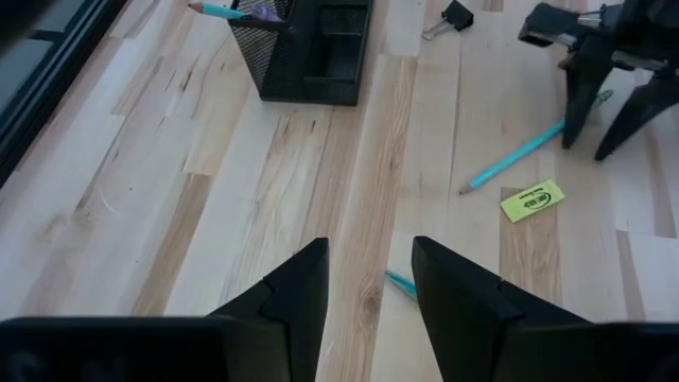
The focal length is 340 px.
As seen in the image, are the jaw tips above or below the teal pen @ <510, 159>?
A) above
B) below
B
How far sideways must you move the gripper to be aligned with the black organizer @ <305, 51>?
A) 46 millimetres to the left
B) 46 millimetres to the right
A
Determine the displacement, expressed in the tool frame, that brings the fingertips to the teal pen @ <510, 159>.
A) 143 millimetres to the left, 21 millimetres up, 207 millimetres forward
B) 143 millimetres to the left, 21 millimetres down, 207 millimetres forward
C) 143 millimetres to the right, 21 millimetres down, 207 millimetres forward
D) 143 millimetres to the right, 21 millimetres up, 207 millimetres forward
C
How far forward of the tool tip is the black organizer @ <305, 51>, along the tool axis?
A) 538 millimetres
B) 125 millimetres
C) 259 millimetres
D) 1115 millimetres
C
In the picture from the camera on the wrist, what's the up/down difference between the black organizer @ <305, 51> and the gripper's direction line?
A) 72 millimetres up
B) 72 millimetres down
A
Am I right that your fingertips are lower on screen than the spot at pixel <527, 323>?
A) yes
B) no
B
